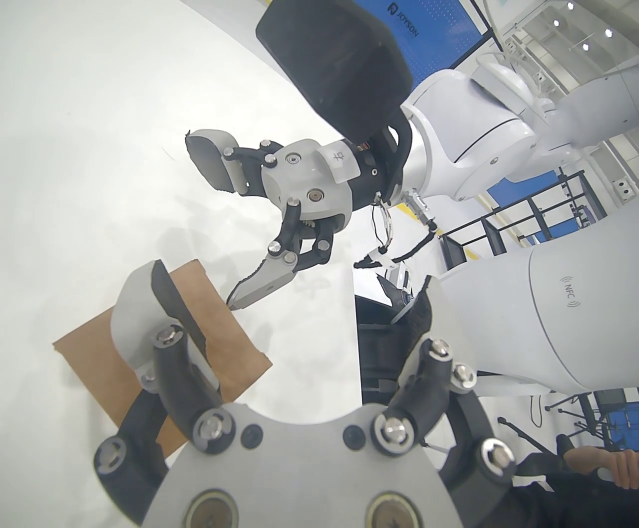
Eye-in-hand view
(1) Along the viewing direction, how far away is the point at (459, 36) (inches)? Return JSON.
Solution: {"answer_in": 83.6}
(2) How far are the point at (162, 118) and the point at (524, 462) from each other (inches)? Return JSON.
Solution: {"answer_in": 41.5}
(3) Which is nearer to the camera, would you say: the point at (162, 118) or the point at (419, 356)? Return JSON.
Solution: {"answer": "point at (419, 356)"}
